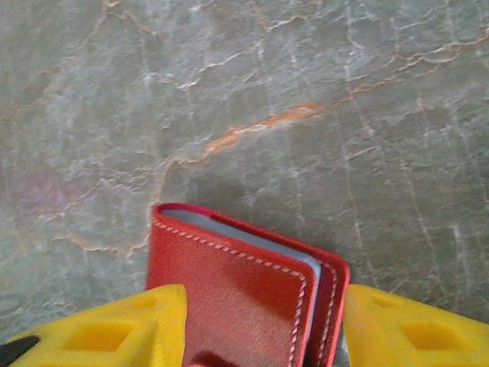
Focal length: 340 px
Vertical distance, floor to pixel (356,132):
0.000 metres
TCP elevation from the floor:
0.026 metres
